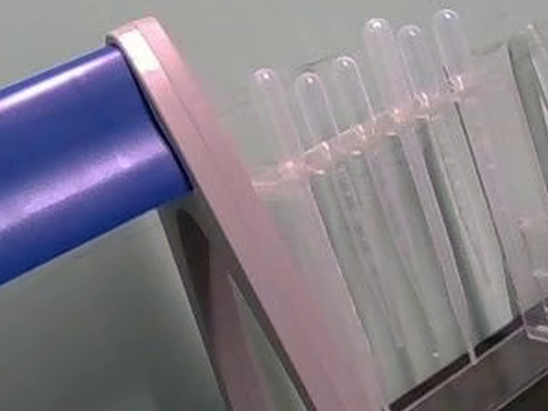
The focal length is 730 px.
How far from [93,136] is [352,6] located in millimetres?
306

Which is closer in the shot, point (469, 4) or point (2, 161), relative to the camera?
point (2, 161)

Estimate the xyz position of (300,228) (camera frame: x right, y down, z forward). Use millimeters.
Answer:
(17, 16, 486)

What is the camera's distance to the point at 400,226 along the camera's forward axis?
1.812 feet

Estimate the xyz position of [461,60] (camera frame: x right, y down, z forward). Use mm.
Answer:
(143, -111, 579)

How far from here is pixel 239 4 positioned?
0.510 m

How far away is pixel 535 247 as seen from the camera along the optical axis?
59.0cm

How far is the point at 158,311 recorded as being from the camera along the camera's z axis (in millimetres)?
484

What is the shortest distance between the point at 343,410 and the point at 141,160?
149 millimetres

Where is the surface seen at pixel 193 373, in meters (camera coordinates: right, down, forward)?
(-0.056, 0.116, 0.498)

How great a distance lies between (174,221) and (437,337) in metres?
0.264

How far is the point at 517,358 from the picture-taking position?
54.9cm

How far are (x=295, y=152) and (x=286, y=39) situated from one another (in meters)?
0.087

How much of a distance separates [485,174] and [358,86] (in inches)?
5.00

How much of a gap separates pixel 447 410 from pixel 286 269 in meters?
0.253

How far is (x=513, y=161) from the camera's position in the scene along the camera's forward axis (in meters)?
0.590

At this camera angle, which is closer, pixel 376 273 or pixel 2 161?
pixel 2 161

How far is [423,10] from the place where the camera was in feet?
1.901

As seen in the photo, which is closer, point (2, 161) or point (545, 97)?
point (2, 161)

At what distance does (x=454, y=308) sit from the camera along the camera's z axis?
1.877 feet

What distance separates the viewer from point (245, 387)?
451 mm
